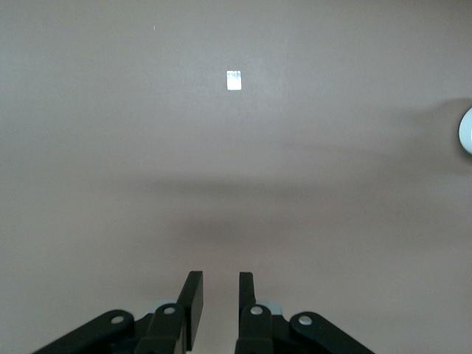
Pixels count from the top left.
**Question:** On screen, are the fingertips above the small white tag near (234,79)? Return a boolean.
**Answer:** false

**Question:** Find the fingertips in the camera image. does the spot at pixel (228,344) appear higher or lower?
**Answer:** lower

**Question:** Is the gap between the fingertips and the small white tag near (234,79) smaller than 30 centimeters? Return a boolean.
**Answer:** false

